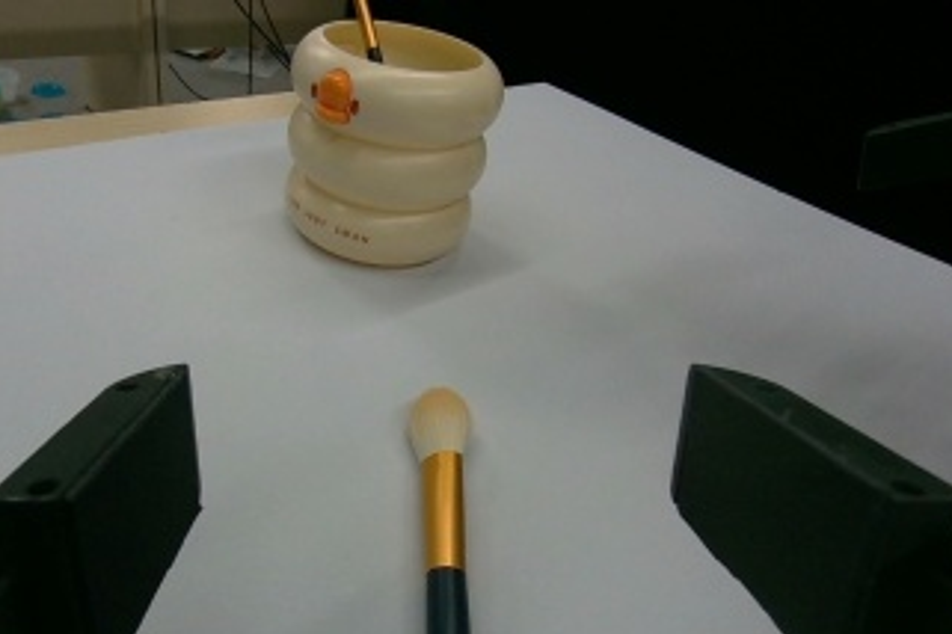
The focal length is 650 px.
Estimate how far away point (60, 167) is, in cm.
37.0
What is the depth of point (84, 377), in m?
0.248
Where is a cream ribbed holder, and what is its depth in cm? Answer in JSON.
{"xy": [392, 119], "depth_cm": 28.0}
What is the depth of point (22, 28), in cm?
137.5
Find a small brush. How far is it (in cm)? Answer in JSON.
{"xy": [440, 410], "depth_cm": 24.4}
